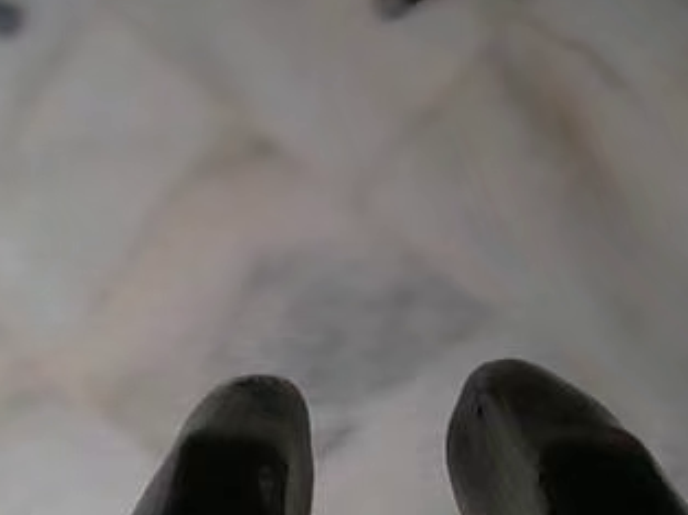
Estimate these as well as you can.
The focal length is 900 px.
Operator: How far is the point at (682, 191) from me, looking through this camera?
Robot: Depth: 79.3 centimeters.
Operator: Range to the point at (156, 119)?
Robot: The camera is 78.8 centimeters from the point at (156, 119).
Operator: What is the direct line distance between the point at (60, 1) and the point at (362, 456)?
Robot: About 49.7 centimeters, straight-line.
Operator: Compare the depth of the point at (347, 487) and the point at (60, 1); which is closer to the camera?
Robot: Should be the point at (347, 487).
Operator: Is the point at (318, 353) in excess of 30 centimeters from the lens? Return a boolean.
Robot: True
